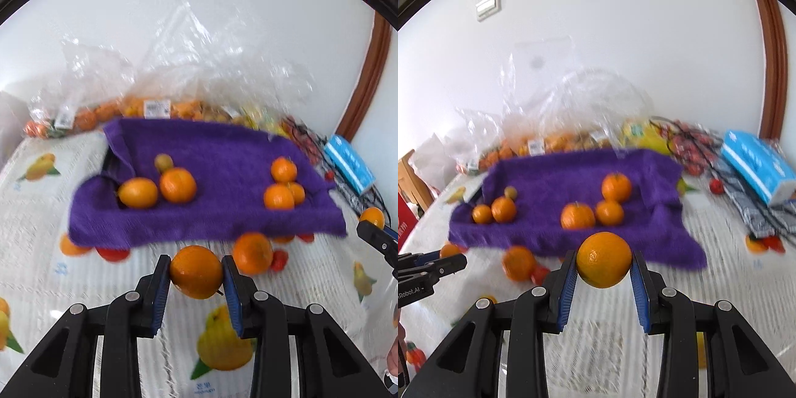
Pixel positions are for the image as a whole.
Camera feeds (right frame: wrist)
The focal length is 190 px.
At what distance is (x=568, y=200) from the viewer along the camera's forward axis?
299 mm

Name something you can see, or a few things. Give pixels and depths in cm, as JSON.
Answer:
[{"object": "orange", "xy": [603, 260], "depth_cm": 10.1}]

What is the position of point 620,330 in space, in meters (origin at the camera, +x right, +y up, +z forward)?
(0.021, -0.124, 0.146)

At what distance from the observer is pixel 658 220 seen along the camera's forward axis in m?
0.206

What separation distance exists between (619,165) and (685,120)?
0.885 feet

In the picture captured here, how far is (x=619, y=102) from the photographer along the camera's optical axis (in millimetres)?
325

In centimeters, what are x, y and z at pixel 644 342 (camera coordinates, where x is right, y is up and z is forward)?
(4.2, -13.1, 13.2)

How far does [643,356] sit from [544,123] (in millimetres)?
431

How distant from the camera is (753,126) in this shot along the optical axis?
1.305 ft

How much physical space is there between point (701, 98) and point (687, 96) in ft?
0.137

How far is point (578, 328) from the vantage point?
0.499 ft

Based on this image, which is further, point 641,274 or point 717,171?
point 717,171

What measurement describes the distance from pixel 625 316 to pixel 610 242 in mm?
104

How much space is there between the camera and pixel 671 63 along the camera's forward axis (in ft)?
1.177

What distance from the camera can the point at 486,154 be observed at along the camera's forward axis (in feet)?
1.403

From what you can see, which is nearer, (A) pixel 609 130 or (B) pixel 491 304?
(B) pixel 491 304

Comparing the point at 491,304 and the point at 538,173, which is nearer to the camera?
the point at 491,304

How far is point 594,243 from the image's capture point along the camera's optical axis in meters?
0.107
